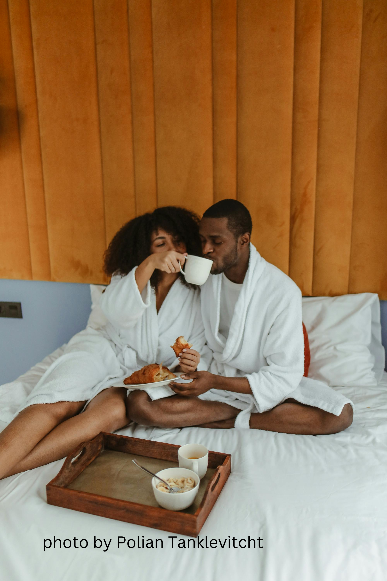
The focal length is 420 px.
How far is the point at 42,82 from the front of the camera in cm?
214

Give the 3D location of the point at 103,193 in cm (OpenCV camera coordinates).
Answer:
(-47, -50, 218)

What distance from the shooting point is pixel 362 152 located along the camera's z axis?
70.6 inches

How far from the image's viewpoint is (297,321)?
1508 millimetres

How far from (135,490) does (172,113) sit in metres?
1.63

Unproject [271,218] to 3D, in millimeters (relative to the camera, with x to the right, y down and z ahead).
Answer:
(358, -333, 1942)

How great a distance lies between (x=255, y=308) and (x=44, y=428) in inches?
32.6

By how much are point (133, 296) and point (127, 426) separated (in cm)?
47

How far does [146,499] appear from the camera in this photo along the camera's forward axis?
3.49ft

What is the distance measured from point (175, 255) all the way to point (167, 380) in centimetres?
46

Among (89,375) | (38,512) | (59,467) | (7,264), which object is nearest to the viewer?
(38,512)

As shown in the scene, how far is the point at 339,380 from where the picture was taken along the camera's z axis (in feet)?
5.64

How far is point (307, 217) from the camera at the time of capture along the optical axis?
1.89 m

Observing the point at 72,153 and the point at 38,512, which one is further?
the point at 72,153

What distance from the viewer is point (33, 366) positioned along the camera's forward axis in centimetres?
209

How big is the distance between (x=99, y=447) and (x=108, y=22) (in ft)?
6.18

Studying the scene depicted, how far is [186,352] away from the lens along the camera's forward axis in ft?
4.56

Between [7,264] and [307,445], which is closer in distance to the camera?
[307,445]

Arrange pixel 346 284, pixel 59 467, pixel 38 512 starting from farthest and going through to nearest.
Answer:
pixel 346 284 → pixel 59 467 → pixel 38 512

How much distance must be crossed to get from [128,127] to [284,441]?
159 cm

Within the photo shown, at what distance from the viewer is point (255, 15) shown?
1804mm

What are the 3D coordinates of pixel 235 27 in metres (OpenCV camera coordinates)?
(0.19, -1.15, 1.84)

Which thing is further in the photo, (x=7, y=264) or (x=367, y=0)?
(x=7, y=264)
